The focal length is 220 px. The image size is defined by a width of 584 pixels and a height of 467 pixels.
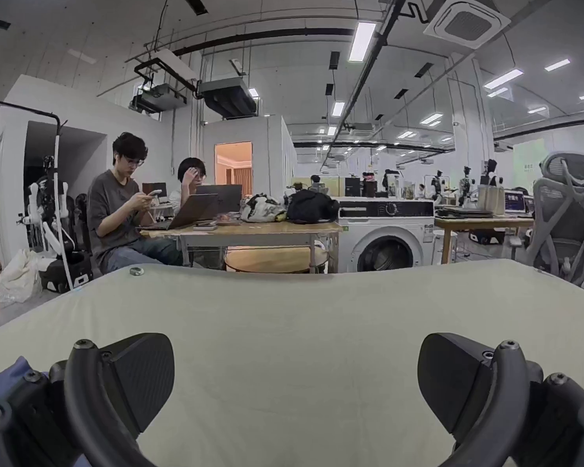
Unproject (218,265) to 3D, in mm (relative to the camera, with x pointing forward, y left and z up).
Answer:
(1538, 528, -236)

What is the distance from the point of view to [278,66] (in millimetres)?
5719

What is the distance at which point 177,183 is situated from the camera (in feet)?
17.67

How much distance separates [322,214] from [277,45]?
6.14m

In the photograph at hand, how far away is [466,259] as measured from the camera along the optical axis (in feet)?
7.98

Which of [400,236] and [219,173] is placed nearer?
[400,236]

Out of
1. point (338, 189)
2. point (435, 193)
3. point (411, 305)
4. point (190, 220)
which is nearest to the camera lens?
point (411, 305)

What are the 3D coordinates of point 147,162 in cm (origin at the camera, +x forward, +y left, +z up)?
(450.8, 352.6, 169.7)

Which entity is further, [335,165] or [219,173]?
[335,165]

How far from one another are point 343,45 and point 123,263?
272.59 inches

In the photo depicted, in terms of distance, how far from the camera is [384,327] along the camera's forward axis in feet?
1.57

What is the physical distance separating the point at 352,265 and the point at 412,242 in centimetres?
37.4

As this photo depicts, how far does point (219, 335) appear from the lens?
465 mm

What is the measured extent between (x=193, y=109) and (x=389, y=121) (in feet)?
22.73

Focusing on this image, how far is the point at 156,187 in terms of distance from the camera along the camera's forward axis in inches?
180.35

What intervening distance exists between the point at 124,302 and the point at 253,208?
2.485ft

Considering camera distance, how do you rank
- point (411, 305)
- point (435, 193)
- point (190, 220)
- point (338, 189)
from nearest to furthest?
point (411, 305)
point (190, 220)
point (435, 193)
point (338, 189)

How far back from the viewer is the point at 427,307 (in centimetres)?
54.3

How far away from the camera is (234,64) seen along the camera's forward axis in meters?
5.18

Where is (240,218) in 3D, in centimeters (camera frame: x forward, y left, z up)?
(121.1, 28.6, 8.2)

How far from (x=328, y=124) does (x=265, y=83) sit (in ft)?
9.00

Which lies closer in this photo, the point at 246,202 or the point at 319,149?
the point at 246,202

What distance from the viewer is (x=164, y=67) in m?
3.12
